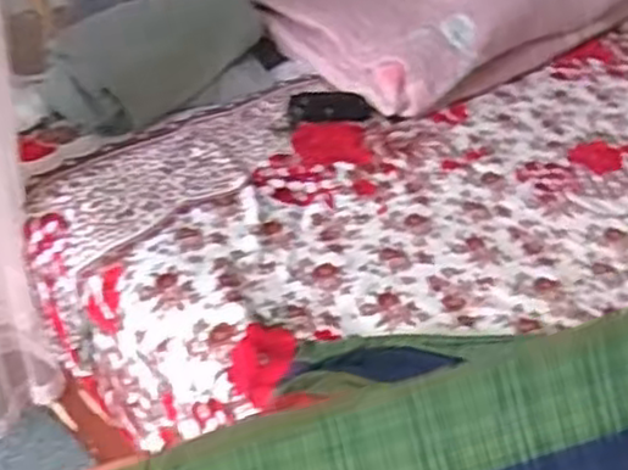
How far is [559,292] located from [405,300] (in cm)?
16.2

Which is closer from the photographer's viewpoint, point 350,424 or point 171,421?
point 350,424

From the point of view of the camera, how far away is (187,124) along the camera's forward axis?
3.655ft

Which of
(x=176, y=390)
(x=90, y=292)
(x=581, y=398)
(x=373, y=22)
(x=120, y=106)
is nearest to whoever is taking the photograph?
(x=581, y=398)

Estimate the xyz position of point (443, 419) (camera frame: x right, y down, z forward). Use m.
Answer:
(0.056, 0.080, 0.352)

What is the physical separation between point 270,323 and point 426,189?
12.79 inches

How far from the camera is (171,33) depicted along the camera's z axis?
116.4cm

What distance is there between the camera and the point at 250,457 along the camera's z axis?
0.359m

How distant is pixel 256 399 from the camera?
0.714 m

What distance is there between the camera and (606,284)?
0.866 meters

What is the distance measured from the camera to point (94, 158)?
3.406ft

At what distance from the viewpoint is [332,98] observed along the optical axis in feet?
3.836

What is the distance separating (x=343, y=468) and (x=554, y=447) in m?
0.092

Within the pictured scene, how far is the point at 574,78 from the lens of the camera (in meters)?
1.338

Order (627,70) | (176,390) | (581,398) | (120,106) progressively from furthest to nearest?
(627,70) > (120,106) > (176,390) > (581,398)

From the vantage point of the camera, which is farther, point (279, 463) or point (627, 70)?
point (627, 70)

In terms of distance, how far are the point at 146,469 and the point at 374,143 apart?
786 millimetres

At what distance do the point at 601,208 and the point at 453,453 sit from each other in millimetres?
713

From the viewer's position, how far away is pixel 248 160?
3.444 ft

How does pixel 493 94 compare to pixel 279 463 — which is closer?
pixel 279 463

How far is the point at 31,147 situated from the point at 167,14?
10.36 inches

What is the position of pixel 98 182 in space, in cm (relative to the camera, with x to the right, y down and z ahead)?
(-24.7, -5.9, 98.9)

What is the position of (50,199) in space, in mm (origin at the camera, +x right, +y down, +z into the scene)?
(-296, -39, 975)
